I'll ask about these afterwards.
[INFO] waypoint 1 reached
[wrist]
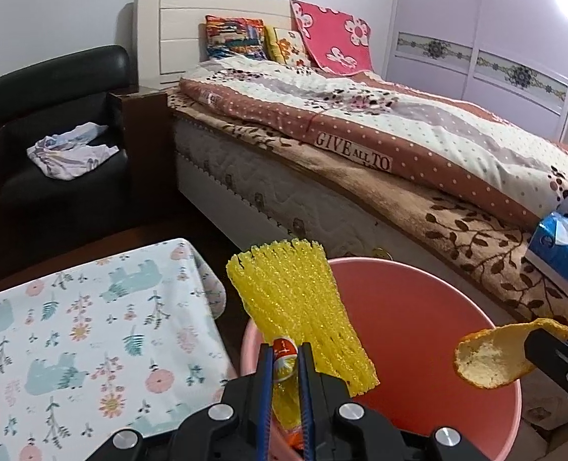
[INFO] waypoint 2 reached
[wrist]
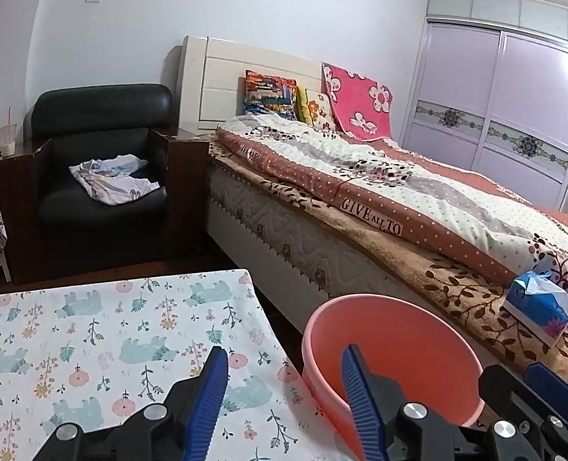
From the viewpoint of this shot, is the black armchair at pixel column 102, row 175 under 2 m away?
Yes.
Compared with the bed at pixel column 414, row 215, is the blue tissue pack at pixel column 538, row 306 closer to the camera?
Yes.
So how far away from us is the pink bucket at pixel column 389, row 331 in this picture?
0.400 m.
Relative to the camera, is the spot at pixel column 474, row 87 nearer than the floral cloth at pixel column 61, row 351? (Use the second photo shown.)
No.
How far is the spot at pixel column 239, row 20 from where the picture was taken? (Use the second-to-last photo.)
1.513 m.
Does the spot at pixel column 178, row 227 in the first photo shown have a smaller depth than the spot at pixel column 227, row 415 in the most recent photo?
No.
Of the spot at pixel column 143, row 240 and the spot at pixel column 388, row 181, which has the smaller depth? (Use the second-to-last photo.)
The spot at pixel column 388, row 181.
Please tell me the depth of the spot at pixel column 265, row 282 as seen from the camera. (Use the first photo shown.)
0.130 m.
